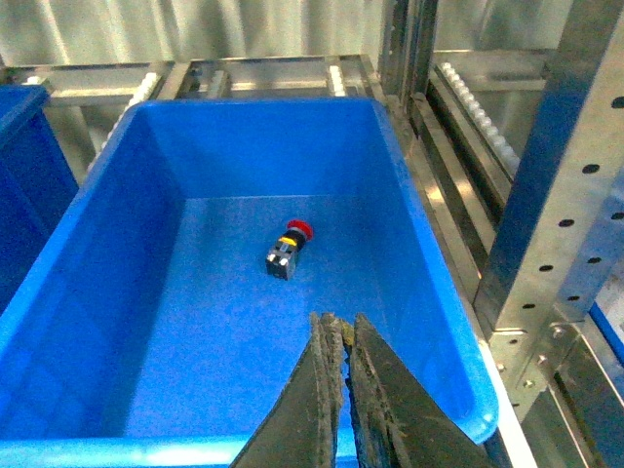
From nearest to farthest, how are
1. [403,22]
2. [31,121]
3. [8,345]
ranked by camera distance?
[8,345], [31,121], [403,22]

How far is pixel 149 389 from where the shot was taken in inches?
15.60

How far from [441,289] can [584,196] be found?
131 millimetres

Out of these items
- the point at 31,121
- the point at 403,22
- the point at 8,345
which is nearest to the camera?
the point at 8,345

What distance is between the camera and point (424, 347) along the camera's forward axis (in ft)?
1.030

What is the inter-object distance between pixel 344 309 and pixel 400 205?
0.156 meters

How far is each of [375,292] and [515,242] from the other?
0.607 feet

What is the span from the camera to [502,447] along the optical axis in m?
0.333

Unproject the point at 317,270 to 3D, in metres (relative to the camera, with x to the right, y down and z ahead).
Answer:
(0.007, 0.042, 0.517)

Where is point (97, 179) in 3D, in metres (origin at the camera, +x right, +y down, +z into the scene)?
(-0.225, -0.062, 0.405)

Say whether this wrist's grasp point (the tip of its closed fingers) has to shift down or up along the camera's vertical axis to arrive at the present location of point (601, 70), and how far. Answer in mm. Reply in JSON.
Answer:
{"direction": "up", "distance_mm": 125}

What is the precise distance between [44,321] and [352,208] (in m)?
0.427

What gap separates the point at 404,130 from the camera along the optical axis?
2.700ft

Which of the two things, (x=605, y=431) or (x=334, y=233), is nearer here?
(x=605, y=431)

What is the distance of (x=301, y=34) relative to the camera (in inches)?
40.20

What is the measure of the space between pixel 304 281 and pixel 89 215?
0.841 feet

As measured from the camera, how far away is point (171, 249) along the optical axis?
551mm

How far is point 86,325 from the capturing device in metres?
0.364

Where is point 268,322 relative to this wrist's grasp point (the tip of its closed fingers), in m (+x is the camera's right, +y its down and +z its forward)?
(-0.060, 0.076, 0.359)

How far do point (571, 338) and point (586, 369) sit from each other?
3.2 cm

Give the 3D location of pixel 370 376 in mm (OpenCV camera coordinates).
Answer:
(11, 27, 75)

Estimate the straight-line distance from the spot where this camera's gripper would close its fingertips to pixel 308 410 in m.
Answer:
0.036

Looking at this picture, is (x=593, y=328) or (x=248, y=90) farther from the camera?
(x=248, y=90)

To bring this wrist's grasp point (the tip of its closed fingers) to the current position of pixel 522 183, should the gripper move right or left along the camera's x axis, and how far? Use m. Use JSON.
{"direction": "right", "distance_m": 0.170}

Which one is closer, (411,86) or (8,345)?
(8,345)

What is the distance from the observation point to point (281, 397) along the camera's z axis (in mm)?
70

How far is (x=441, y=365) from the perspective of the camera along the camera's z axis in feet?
0.930
